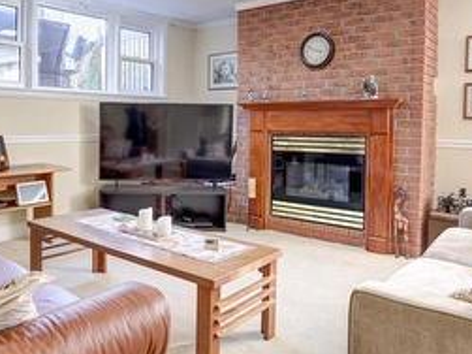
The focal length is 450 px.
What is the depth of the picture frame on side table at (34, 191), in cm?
362.9
